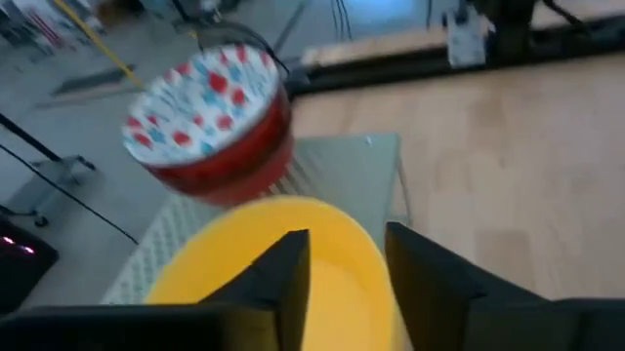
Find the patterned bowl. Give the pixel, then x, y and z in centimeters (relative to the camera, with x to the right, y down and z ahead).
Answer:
(208, 102), at (-9.0, -6.4, 26.5)

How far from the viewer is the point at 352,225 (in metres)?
0.148

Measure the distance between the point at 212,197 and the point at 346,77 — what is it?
16.55 inches

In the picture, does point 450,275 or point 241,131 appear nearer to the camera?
point 450,275

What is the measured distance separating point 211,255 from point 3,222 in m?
2.299

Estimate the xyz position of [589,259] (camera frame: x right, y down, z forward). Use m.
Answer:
(0.244, 0.072, 0.278)

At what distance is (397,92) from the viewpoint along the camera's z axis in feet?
1.696

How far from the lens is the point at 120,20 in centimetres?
461.5

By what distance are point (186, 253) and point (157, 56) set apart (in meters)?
3.761

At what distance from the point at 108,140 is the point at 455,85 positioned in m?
2.881

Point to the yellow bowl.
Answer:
(216, 263)

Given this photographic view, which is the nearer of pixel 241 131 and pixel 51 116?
pixel 241 131

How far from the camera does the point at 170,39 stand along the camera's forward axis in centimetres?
350.6

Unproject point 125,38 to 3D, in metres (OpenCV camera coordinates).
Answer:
(-2.499, -1.850, 4.125)

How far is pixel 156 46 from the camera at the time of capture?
11.514 feet

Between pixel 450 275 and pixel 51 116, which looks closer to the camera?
pixel 450 275

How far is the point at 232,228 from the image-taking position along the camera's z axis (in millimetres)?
176

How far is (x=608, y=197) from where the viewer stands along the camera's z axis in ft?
1.007

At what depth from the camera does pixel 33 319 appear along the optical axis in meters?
0.036
